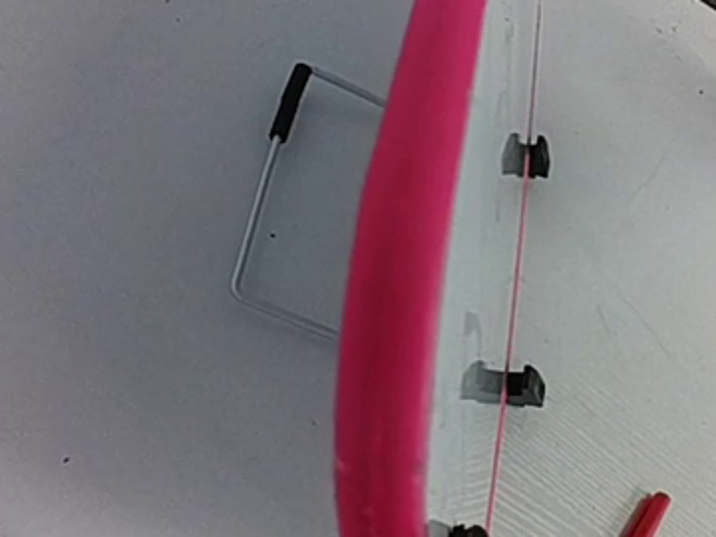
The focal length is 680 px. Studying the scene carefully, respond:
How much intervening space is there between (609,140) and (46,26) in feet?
1.307

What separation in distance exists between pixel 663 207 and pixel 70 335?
40.3 cm

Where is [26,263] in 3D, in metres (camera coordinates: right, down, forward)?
(-0.164, 0.000, 0.309)

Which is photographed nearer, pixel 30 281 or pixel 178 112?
pixel 30 281

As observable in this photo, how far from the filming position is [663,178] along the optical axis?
0.478m

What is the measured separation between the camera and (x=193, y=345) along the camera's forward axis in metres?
0.321

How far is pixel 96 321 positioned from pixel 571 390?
259mm

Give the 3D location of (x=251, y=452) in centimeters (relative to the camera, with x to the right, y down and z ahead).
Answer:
(-5.1, 8.6, 30.8)

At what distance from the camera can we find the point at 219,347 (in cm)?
32.5

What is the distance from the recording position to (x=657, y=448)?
14.73 inches

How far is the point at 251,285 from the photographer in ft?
1.126

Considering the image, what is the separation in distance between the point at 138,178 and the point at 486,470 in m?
0.237

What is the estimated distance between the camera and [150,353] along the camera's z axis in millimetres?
312

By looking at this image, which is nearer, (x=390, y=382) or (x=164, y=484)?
(x=390, y=382)

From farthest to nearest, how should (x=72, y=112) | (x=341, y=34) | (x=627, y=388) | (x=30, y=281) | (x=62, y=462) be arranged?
(x=341, y=34) > (x=627, y=388) > (x=72, y=112) > (x=30, y=281) > (x=62, y=462)

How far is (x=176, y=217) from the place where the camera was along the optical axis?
345mm

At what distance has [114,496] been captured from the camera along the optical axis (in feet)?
0.918
